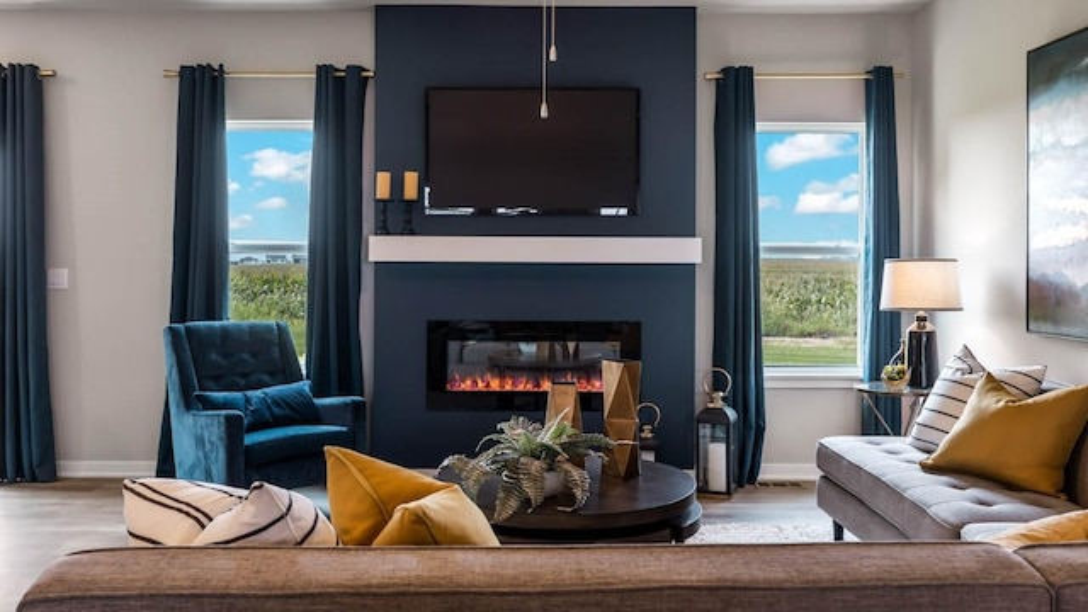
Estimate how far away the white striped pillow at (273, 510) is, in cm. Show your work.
Opposite edges: (191, 543), (338, 543)
True size ≈ 22.9 cm
Size in the image = 338 − 191 = 147 px
Focal length ≈ 820 px
Distance from the camera = focal length × true size ÷ size in the image = 820 × 22.9 ÷ 147 = 127.7 cm
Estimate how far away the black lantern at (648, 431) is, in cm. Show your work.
Opposite edges: (649, 401), (649, 461)
True size ≈ 32.3 cm
Size in the image = 461 − 401 = 60 px
Distance from the camera = focal length × true size ÷ size in the image = 820 × 32.3 ÷ 60 = 441.4 cm
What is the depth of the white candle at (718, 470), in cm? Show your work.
Opposite edges: (717, 442), (717, 492)
True size ≈ 28.3 cm
Size in the image = 492 − 442 = 50 px
Distance from the camera = focal length × true size ÷ size in the image = 820 × 28.3 ÷ 50 = 464.1 cm
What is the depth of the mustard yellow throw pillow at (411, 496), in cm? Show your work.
Opposite edges: (329, 518), (487, 518)
True size ≈ 26.1 cm
Size in the image = 487 − 329 = 158 px
Distance from the camera = focal length × true size ÷ size in the image = 820 × 26.1 ÷ 158 = 135.5 cm
